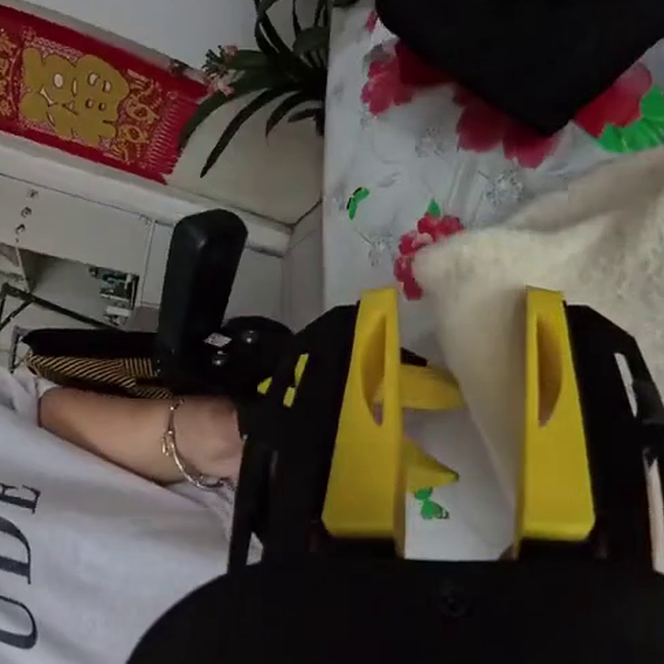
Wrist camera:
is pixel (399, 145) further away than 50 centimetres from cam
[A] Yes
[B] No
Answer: B
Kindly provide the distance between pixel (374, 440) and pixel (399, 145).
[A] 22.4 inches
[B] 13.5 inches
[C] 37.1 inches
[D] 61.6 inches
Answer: B
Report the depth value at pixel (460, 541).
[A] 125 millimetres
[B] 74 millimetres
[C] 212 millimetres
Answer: C
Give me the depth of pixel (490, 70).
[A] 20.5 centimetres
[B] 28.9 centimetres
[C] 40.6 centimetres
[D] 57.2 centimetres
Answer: A
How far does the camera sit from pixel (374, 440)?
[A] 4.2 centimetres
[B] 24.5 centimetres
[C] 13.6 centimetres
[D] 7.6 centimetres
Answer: D
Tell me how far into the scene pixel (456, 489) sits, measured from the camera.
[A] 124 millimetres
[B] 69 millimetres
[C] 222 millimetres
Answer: C
